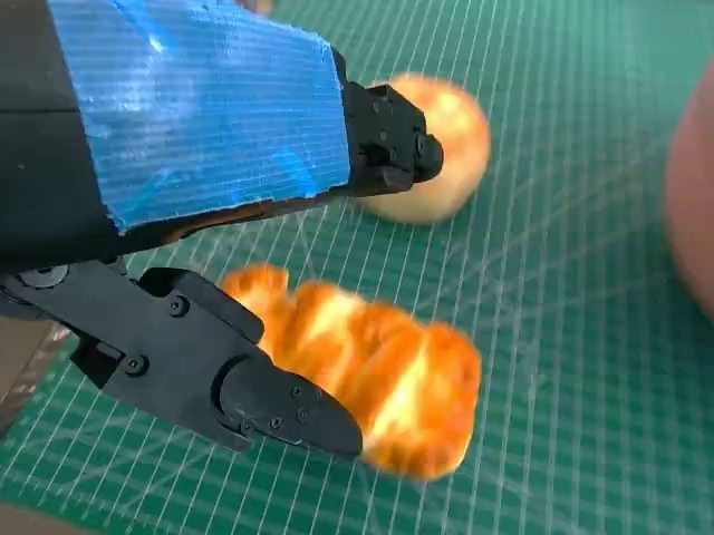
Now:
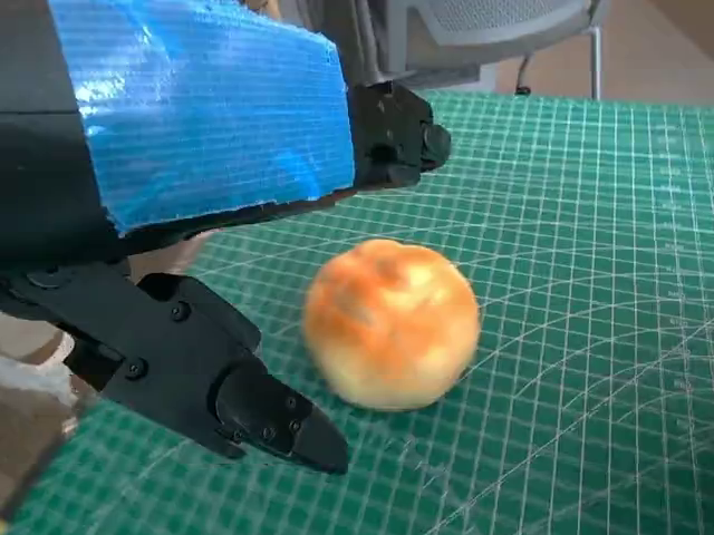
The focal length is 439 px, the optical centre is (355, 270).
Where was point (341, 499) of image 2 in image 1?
[385, 261]
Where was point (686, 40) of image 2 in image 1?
out of view
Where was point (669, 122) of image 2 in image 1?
out of view
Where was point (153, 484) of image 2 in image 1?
[218, 260]
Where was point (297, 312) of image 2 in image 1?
hidden
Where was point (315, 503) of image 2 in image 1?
[364, 265]
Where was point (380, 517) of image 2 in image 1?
[419, 271]
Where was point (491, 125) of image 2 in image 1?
out of view
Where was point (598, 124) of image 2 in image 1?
out of view
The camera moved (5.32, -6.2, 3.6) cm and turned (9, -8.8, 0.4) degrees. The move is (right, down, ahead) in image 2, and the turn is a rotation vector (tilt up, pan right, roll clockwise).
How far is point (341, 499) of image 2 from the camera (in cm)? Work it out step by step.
Match in image 1: (385, 261)
Lens distortion: small
With the camera's turn undone = (385, 261) rotated by (-9, 8.8, -0.4) degrees = (455, 331)
Shift in y = 331 − 499 = -168 px
Pixels from centre = 331 − 270 = 61 px
Depth = (focal length × move down − pixels from centre × move ahead) / shift = (439 × (-6.2) − 61 × 3.6) / (-168) = (-2721.8 − 219.6) / (-168) = -2941.4 / (-168) = 17.5 cm
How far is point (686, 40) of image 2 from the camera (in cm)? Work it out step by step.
Match in image 1: out of view, so can't triangulate
Depth by eye ≈ 153.6 cm
